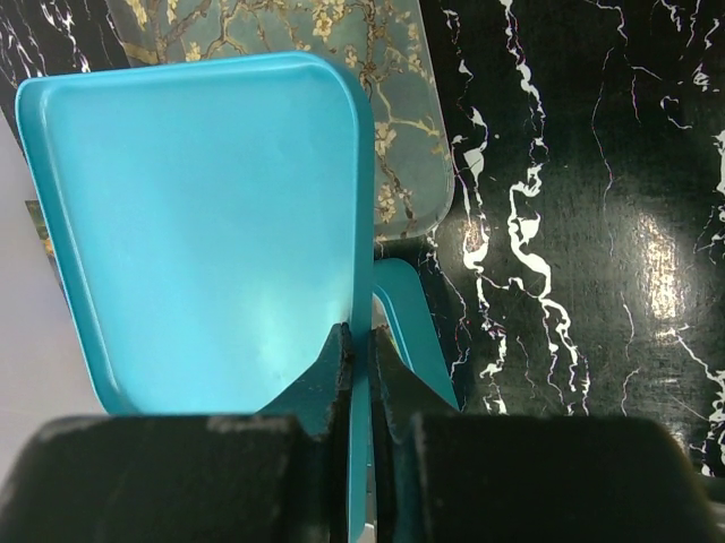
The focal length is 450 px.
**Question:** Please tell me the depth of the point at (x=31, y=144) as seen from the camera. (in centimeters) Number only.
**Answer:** 19.8

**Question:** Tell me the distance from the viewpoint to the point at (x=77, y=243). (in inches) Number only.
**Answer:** 8.7

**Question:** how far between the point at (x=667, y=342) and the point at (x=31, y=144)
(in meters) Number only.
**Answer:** 0.385

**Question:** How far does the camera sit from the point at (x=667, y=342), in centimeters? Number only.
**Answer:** 29.9

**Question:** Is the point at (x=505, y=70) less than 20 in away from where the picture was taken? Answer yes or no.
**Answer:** Yes.

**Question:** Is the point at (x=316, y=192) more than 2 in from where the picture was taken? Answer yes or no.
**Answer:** Yes.

